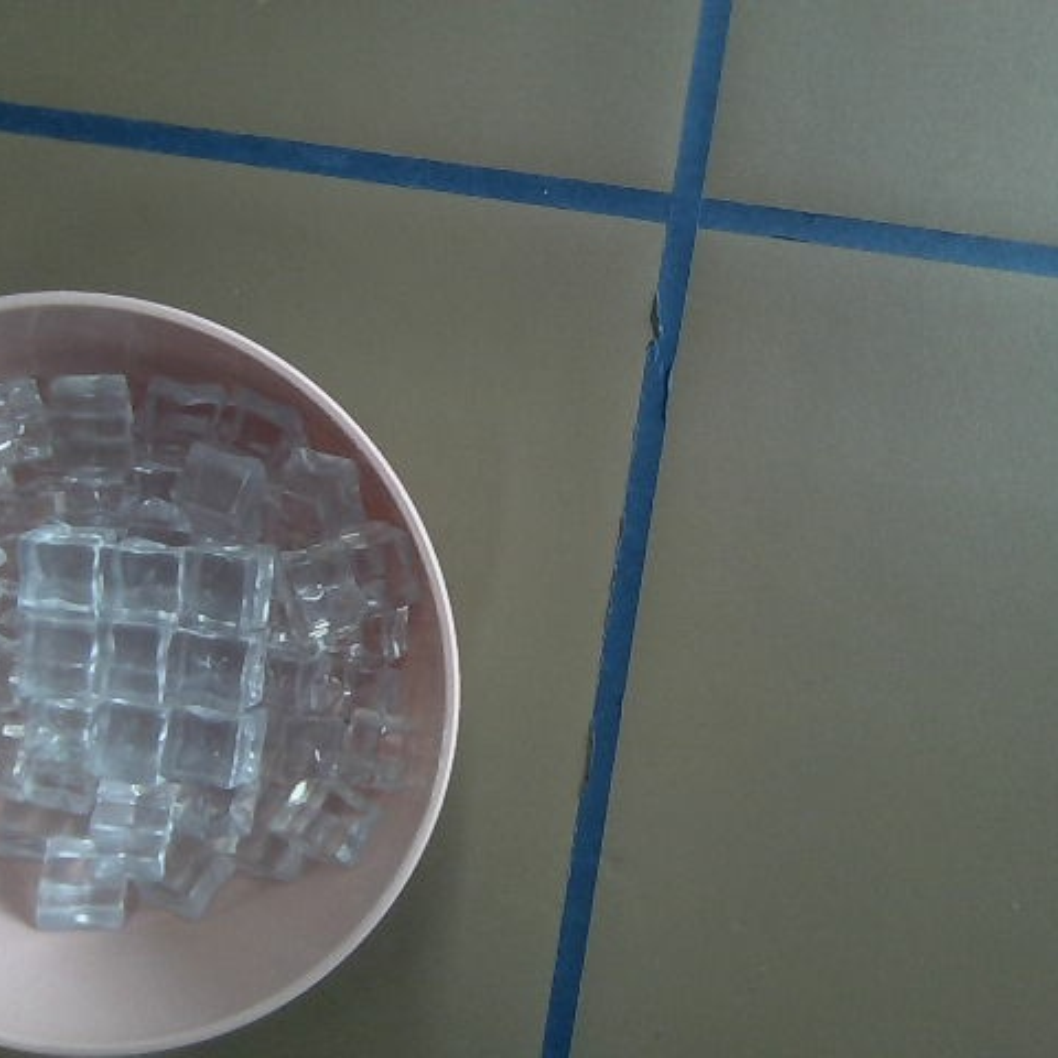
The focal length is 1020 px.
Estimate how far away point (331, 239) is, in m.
0.350
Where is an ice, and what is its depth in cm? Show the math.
Position in the image: (80, 876)
Edge pixels: (80, 838), (80, 929)
Apparent size = 929 − 838 = 91 px
True size ≈ 2.7 cm
Distance from the camera = focal length × true size ÷ apparent size = 1020 × 2.7 ÷ 91 = 30.3 cm
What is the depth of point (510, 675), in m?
0.359
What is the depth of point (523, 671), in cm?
35.9
